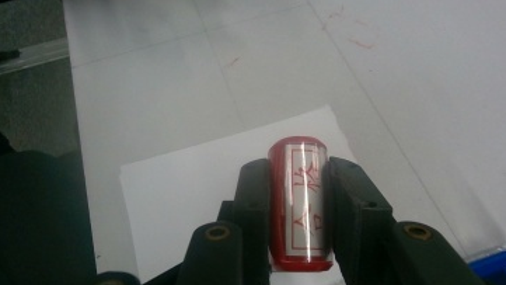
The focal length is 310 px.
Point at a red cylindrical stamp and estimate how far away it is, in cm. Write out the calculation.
Pixel: (297, 155)
Endpoints: (299, 136), (301, 270)
Span in pixels = √((301 - 299)² + (270 - 136)²) = 134 px
Physical span ≈ 4.1 cm
Depth = focal length · physical span / span in pixels = 310 · 4.1 / 134 = 9.5 cm
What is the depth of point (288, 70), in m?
0.23
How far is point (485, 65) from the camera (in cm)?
23.1
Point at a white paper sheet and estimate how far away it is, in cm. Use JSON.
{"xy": [178, 184], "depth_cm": 18.8}
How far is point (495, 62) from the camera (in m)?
0.23
